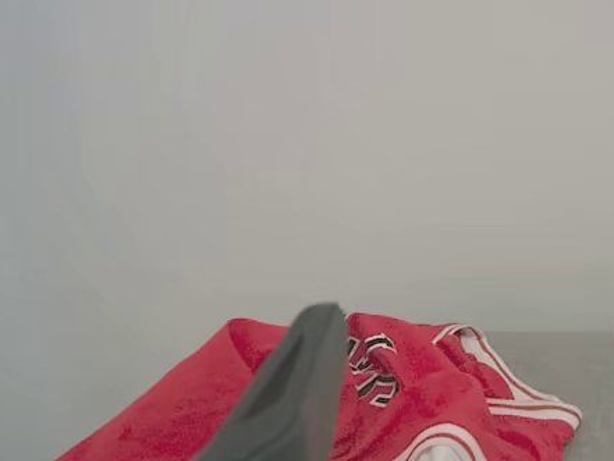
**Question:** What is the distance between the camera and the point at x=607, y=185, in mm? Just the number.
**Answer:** 569

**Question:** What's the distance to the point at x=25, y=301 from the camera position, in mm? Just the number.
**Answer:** 846

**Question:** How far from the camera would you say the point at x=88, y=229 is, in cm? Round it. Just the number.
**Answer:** 77

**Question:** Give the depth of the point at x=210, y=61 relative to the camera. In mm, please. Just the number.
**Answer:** 651

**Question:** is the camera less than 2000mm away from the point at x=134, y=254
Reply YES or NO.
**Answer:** YES

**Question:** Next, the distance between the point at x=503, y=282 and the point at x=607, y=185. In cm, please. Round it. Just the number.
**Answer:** 14

